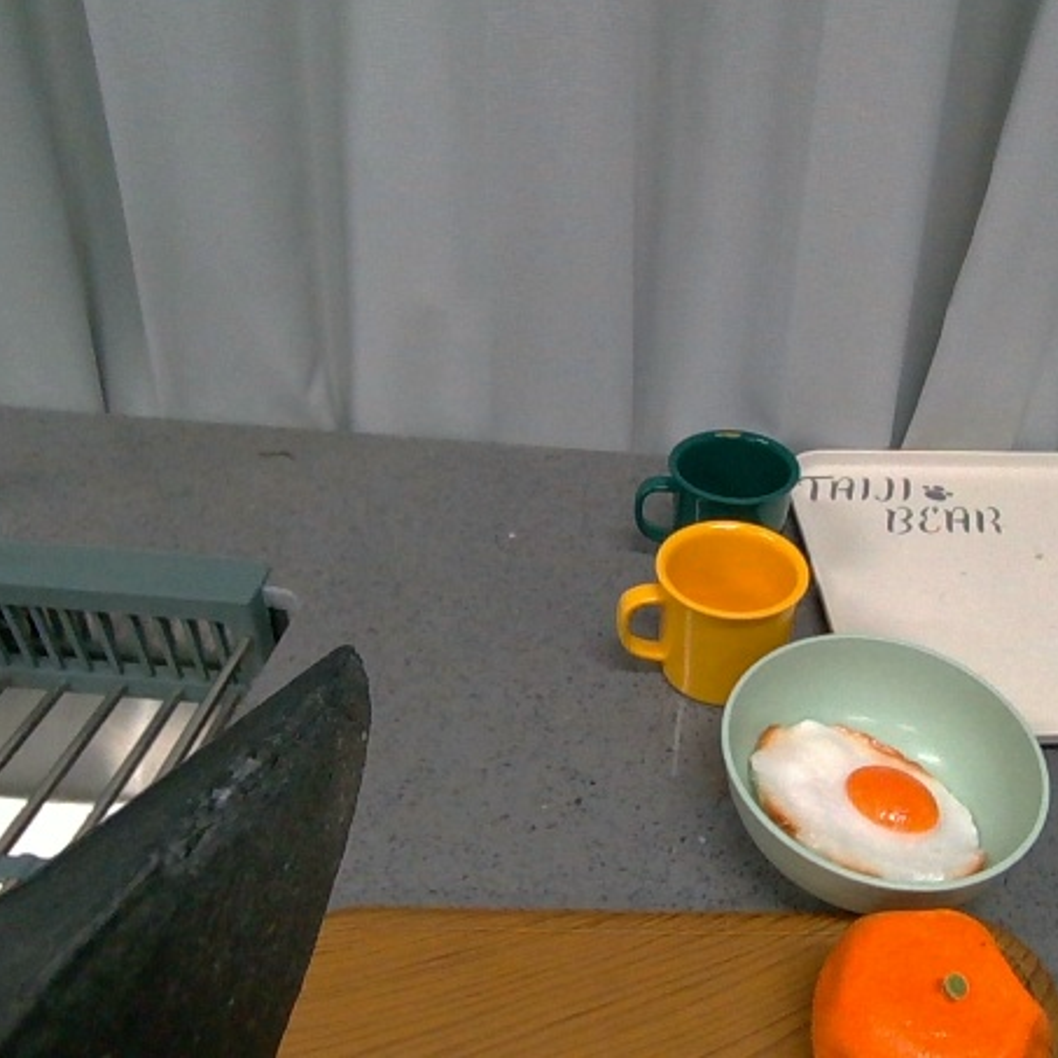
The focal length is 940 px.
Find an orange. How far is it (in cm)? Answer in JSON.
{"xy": [916, 982], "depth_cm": 28.9}
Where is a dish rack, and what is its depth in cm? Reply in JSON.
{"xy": [82, 671], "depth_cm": 53.7}
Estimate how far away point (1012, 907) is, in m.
0.39
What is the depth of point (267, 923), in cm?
7.9
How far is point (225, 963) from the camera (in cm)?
7.3
